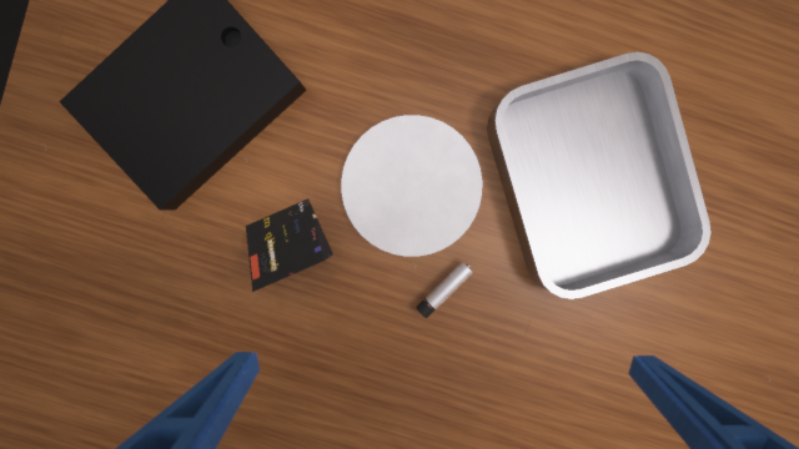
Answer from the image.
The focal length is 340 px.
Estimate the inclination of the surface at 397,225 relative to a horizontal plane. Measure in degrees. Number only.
0
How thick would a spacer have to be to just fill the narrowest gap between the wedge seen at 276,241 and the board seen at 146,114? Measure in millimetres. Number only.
39
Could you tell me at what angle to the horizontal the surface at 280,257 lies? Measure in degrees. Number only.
35
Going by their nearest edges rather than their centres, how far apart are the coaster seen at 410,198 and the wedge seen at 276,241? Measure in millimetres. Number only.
20
